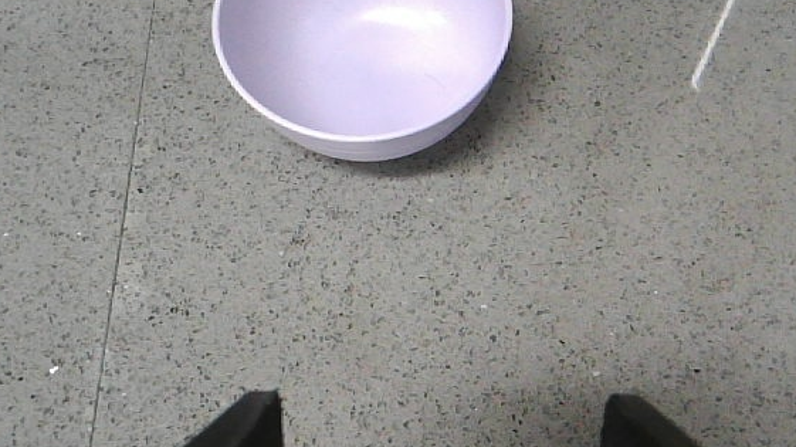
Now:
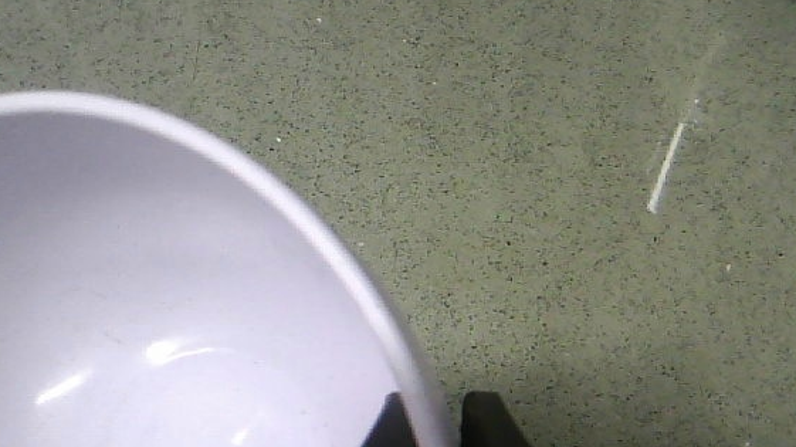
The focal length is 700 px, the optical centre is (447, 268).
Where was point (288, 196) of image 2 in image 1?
moved
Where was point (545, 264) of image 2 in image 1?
[597, 105]
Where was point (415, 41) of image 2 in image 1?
out of view
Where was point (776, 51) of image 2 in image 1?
out of view
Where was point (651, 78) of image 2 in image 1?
out of view
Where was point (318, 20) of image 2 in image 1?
out of view
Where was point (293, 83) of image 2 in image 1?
out of view
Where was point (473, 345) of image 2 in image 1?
[507, 196]
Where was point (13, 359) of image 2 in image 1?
out of view
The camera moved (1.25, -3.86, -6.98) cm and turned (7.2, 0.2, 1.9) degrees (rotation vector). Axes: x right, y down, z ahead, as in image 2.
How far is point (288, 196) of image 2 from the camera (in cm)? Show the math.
Same point in image 1: it moved, so can't triangulate
Depth by eye ≈ 11.2 cm
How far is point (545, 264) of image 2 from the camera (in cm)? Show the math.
Same point in image 1: (597, 105)
Lens distortion: small
Without the rotation = (597, 105) rotated by (-7.2, -0.2, -1.9) degrees = (587, 191)
Shift in y = 191 − 264 = -73 px
Pixels from centre = 191 − 268 = -77 px
Depth = (focal length × move down − pixels from centre × move ahead) / shift = (700 × (-3.86) − (-77) × (-6.98)) / (-73) = (-2702 − 537.46) / (-73) = -3239.46 / (-73) = 44.4 cm
